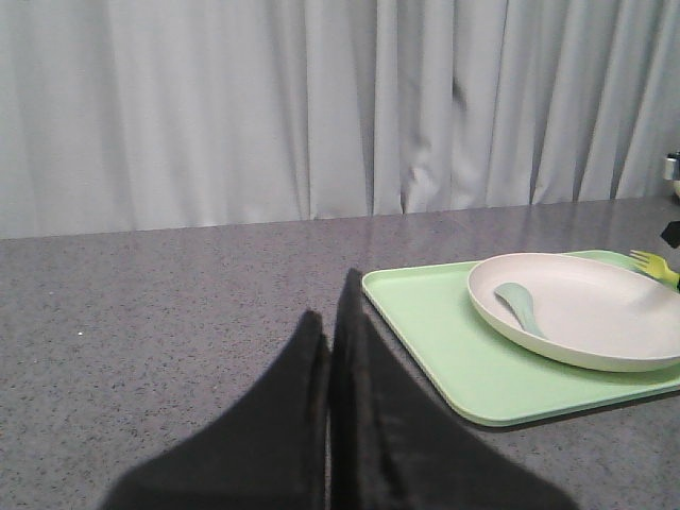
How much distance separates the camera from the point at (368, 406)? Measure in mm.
Roughly 79 mm from the viewpoint.
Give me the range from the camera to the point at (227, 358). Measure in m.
It's roughly 0.470 m from the lens.
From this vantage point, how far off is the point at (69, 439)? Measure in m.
Around 0.371 m.
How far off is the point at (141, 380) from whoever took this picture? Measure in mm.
About 436 mm from the camera.
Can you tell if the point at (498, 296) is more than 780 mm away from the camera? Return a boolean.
False
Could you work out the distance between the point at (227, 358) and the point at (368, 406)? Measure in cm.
About 41.4 cm, straight-line.
